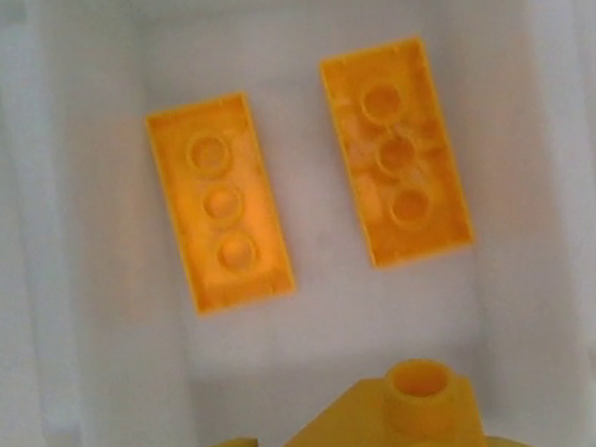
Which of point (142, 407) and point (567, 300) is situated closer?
point (567, 300)

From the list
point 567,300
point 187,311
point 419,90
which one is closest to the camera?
point 567,300

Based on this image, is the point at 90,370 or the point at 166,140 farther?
the point at 166,140

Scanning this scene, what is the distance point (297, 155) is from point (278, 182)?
1.1 centimetres

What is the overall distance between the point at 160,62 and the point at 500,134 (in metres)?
0.113

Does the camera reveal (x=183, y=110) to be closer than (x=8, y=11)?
No

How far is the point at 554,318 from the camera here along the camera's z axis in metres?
0.131

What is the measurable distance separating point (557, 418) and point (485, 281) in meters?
0.058

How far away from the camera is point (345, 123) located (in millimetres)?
182

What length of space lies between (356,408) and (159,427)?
0.288ft

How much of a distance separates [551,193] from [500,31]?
0.044m

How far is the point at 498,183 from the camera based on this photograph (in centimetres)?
15.9

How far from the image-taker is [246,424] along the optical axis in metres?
0.200

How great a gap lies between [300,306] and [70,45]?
4.01 inches

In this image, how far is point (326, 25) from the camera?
0.201 meters

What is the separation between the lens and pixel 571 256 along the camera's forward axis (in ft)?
0.402

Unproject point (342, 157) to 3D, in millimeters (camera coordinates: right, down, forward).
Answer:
(15, -22, 201)

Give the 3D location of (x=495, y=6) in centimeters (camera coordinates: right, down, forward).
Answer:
(4.8, -5.2, 14.4)

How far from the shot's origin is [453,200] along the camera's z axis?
0.179 meters

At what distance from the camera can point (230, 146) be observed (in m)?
0.192

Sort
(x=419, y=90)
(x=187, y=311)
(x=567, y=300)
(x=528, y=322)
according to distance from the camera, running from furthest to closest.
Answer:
(x=187, y=311), (x=419, y=90), (x=528, y=322), (x=567, y=300)

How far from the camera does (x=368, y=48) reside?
18.0cm

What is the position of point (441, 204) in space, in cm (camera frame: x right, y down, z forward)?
(4.3, -0.6, 17.9)
